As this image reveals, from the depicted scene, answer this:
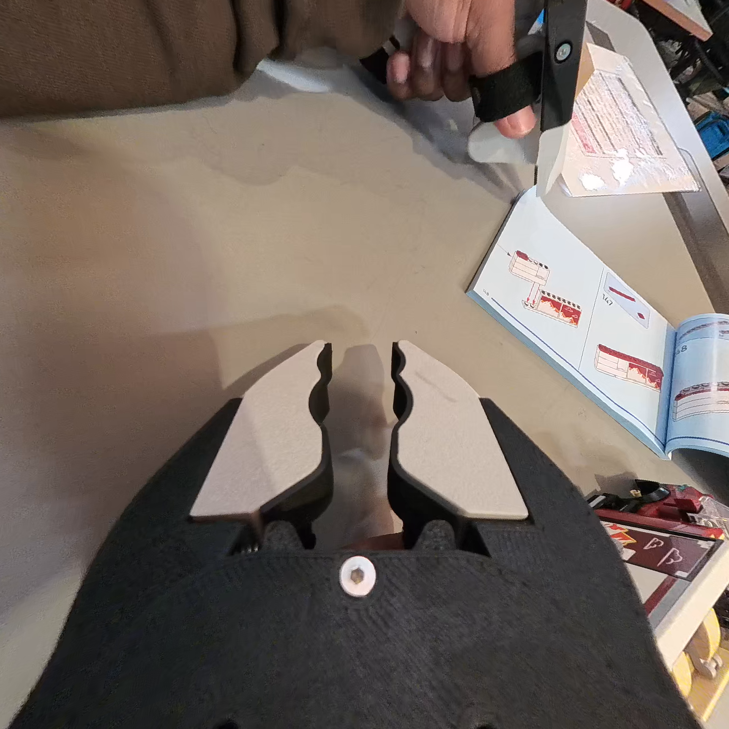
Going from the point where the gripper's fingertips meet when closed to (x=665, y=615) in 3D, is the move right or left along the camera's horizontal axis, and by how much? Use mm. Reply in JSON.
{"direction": "right", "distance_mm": 104}

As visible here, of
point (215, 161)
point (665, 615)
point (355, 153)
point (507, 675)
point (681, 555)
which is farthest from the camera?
point (355, 153)

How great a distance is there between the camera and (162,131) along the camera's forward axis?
0.508ft

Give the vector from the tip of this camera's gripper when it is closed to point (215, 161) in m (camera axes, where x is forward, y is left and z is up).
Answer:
(0.017, 0.078, 0.099)

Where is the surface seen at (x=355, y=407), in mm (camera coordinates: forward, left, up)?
(153, 4, -22)

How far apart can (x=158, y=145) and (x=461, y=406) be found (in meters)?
0.189

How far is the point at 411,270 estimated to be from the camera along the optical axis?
0.623 ft

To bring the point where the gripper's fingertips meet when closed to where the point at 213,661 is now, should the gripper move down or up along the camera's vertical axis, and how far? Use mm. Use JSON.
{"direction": "down", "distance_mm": 48}

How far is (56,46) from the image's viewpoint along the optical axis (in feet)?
0.397

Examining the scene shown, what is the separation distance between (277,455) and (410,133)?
0.813ft

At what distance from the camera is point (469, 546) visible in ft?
0.209

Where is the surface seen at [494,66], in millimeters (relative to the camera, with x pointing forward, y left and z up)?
(169, -72, 165)

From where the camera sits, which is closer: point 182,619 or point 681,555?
point 182,619

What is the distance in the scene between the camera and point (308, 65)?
0.685ft

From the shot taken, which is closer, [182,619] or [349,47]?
[182,619]

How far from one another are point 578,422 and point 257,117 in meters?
0.279

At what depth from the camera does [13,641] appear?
0.093m

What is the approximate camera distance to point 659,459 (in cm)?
22.7

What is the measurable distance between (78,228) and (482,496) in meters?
0.182

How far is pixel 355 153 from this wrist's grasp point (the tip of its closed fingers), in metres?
0.140

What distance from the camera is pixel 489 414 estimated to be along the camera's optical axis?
88mm

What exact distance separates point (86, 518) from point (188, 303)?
8.9 centimetres

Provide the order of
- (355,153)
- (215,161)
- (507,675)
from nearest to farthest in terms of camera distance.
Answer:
1. (507,675)
2. (215,161)
3. (355,153)

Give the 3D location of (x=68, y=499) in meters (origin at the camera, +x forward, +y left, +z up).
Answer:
(0.106, 0.103, -0.047)

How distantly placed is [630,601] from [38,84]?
0.816ft

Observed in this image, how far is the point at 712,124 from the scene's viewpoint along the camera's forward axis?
8.590 feet

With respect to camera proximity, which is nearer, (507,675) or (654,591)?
(507,675)
